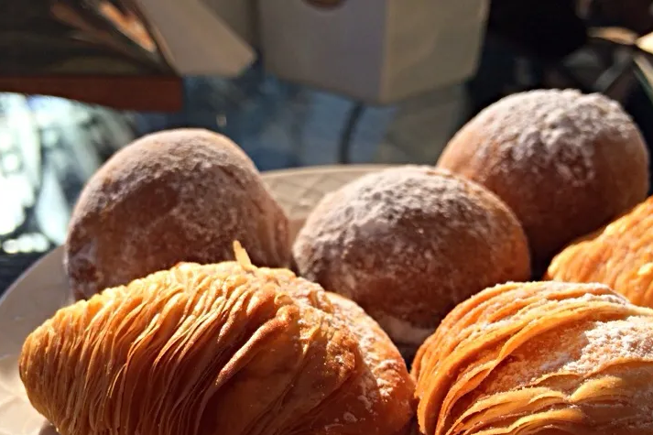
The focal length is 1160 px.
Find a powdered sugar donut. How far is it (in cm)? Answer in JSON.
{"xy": [410, 247], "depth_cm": 30.8}
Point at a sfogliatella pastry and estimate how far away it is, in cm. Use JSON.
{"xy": [228, 393], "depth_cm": 25.5}
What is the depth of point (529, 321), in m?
0.257
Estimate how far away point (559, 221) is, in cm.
34.2
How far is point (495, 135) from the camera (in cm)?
34.7
